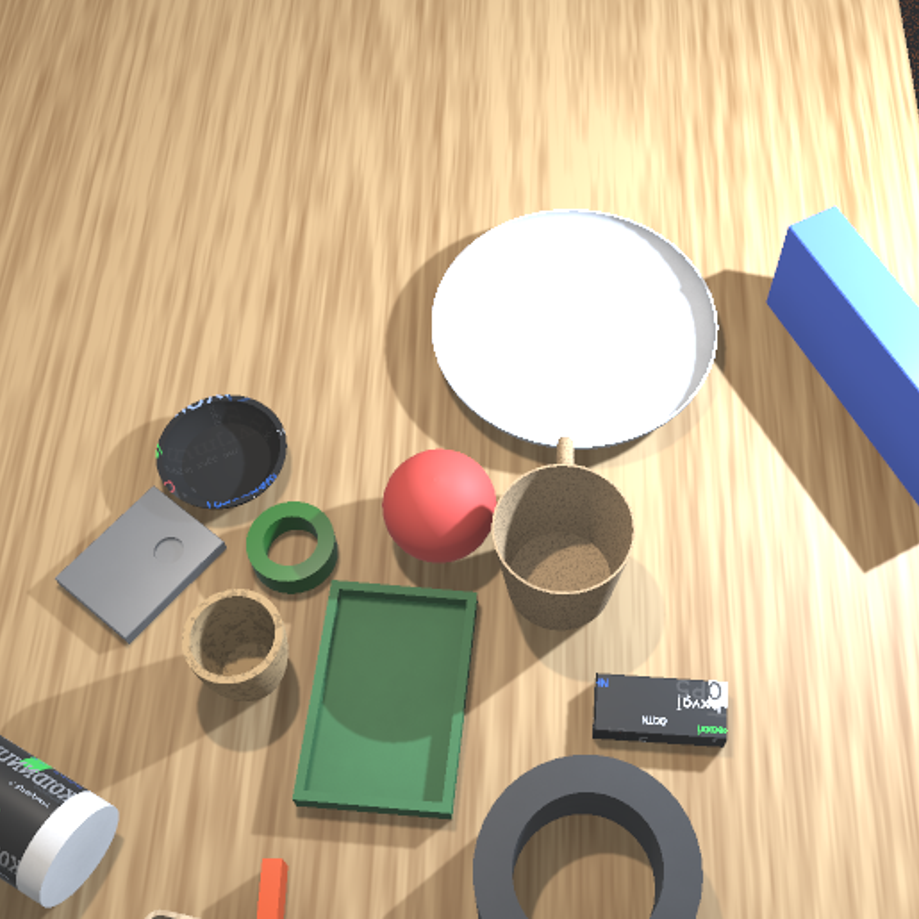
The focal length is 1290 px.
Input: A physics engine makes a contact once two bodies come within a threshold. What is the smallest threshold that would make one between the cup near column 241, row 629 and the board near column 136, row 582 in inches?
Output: ~1.7 in.
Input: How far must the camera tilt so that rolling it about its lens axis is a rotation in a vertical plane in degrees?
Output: ~62°.
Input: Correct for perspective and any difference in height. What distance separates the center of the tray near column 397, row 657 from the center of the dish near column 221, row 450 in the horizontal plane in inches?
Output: ~7.3 in.
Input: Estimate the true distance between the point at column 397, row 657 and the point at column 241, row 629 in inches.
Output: ~3.5 in.
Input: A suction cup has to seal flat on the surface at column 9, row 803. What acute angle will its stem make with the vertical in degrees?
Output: ~5°.
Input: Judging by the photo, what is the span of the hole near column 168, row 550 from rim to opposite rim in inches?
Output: ~0.7 in.
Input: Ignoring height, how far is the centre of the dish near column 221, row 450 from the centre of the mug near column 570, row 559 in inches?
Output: ~8.6 in.
